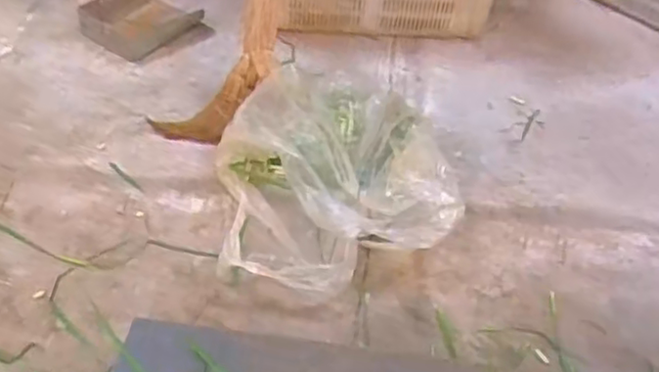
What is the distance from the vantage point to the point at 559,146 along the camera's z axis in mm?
1412

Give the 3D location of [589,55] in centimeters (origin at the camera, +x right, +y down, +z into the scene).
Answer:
(64.5, -32.5, 165.6)

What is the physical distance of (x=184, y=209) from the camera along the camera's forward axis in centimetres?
120.7

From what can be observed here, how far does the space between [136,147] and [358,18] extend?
2.052ft

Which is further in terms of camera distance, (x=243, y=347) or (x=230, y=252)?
(x=230, y=252)

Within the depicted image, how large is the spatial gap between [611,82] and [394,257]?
833mm

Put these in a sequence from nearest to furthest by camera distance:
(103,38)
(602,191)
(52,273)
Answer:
(52,273), (602,191), (103,38)

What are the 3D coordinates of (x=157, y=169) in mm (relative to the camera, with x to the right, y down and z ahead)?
(-329, -31, 1276)

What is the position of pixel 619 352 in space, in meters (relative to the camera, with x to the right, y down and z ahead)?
(0.459, 0.264, 1.054)

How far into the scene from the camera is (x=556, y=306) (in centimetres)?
112.3

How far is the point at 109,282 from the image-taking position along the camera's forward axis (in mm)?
1076

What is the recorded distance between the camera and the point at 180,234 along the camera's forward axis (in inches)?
46.04

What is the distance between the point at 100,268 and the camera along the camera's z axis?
3.581 ft

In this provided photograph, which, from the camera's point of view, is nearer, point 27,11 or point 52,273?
point 52,273

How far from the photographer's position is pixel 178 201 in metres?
1.22

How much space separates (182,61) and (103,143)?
1.061 feet

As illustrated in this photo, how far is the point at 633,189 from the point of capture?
4.453 feet

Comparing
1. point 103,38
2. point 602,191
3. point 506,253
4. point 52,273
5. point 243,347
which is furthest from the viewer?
point 103,38

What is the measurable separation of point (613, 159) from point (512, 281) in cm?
45.5

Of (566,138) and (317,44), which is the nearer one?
(566,138)

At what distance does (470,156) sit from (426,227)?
1.081 feet

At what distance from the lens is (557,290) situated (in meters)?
1.15

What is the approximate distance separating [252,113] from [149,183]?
0.23 metres
